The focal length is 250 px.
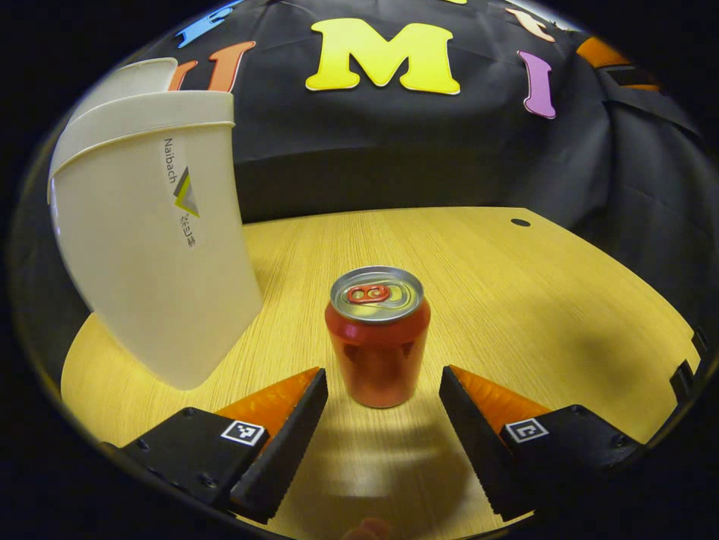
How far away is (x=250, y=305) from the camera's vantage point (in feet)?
0.86

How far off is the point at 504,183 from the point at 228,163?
64.7cm

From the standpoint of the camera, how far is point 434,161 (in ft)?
1.63

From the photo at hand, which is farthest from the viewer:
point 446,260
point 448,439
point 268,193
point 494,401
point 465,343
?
point 268,193

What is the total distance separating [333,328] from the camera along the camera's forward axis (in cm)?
12.5

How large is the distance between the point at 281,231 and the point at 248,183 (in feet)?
0.50

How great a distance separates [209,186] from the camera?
17.3 cm

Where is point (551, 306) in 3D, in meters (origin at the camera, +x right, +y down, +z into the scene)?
(0.239, 0.051, 0.233)

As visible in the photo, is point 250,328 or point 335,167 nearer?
point 250,328

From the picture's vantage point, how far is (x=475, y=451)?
0.221 ft

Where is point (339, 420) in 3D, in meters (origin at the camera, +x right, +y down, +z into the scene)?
(-0.019, 0.130, 0.154)

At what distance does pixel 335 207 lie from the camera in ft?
1.86

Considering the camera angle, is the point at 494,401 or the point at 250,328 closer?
the point at 494,401

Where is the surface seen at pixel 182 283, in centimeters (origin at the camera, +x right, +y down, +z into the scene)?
(-14.8, 1.1, 16.2)

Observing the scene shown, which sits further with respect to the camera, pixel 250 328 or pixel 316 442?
pixel 250 328

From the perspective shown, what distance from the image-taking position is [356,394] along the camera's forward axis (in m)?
0.16

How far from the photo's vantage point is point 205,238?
18.3cm

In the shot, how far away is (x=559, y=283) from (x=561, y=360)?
0.16m

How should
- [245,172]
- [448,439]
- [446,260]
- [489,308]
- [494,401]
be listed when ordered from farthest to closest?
[245,172]
[446,260]
[489,308]
[448,439]
[494,401]

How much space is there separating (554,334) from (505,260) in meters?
0.18

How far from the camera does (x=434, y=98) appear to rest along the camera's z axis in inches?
15.41

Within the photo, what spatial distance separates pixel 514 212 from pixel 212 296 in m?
0.70

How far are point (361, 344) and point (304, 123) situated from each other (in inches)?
19.61
